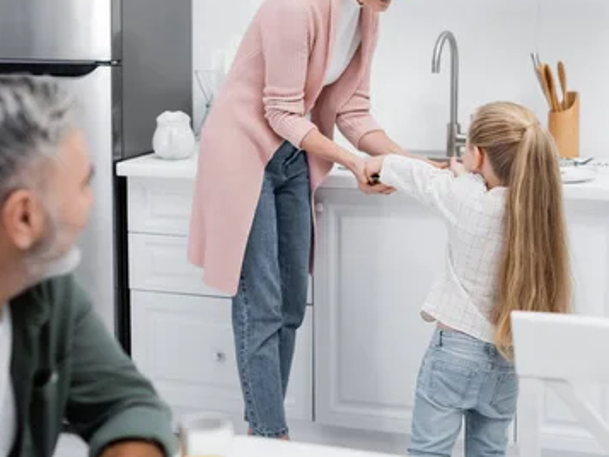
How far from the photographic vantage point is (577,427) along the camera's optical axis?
10.9 feet

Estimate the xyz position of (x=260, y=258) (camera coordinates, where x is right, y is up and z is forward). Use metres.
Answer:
(-0.11, -0.07, 3.18)

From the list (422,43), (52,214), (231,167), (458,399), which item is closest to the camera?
(52,214)

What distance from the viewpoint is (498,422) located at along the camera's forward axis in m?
2.66

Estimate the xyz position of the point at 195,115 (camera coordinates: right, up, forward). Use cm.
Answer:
(-32, 33, 393)

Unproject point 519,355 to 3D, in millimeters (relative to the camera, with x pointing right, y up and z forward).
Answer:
(276, -163, 1732)

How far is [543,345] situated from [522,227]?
758mm

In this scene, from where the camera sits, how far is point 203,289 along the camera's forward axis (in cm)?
355

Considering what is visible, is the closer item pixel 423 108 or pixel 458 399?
pixel 458 399

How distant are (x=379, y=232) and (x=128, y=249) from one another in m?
0.70

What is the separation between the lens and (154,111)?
3657mm

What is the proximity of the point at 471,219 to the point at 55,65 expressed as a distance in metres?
1.47

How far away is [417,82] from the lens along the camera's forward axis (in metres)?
3.80

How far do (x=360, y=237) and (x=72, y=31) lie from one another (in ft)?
3.00

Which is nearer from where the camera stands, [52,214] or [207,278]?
[52,214]

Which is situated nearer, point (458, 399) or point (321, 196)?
point (458, 399)

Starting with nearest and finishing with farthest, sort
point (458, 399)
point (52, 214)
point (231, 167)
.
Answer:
point (52, 214)
point (458, 399)
point (231, 167)

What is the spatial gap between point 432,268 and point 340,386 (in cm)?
42

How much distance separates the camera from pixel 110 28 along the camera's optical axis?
3.42 m

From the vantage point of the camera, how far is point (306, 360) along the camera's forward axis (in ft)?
11.5

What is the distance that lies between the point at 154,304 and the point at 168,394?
0.26 metres

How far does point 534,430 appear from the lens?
5.89 ft

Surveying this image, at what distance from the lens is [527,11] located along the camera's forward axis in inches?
145
